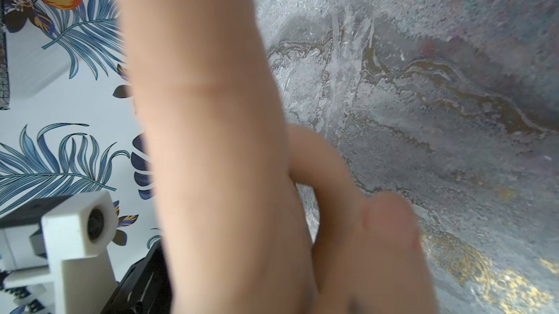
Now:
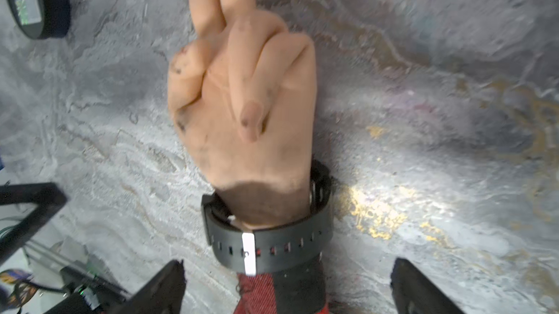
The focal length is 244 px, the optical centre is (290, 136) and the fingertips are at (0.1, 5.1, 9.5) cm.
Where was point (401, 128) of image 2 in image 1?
[538, 193]
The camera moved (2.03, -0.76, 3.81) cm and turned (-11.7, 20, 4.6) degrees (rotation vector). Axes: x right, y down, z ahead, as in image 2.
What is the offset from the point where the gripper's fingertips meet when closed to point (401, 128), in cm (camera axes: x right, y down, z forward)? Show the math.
Match in image 1: (538, 193)
Lens distortion: small
With the camera's turn undone = (538, 193) rotated by (11.7, -20, -4.6) degrees = (405, 123)
Parallax in y = 123 - 128 = -5 px, too small to triangulate
Depth by eye ≈ 14.3 cm
Right of the camera = (x - centre x) * depth / focal length = (401 - 290) * 14.3 / 244 = 6.5 cm
Down from the camera = (y - centre y) * depth / focal length = (128 - 136) * 14.3 / 244 = -0.5 cm
Offset = (right, down, depth) - fingertips = (6.5, -0.5, 14.3) - (0.1, 5.1, 9.5) = (6.4, -5.6, 4.8) cm
Between the fingers? no
